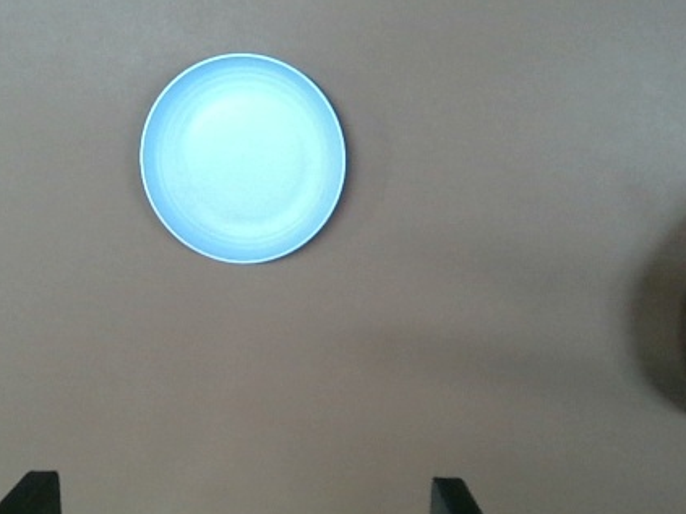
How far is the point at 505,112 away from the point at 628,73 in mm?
116

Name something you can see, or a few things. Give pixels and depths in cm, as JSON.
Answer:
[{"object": "blue plate", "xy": [245, 159], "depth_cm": 61.8}]

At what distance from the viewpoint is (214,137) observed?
0.613m

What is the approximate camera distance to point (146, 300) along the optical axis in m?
0.656

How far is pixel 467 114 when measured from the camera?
620mm

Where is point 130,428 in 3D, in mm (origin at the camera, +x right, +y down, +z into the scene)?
(-240, 195, 686)

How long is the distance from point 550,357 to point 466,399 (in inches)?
3.82

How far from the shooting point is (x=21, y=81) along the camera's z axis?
0.609 m

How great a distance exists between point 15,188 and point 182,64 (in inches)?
8.69

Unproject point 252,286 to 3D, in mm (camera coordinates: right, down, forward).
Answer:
(-96, 31, 653)

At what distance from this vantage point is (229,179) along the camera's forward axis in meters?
0.621

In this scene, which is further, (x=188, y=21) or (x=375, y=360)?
(x=375, y=360)

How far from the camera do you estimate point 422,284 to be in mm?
654

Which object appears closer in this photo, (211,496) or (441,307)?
(441,307)

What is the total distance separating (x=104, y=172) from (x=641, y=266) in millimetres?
549

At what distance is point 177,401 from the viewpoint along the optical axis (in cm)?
67.9

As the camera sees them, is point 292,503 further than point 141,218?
Yes

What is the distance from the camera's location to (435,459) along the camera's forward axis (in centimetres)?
69.3
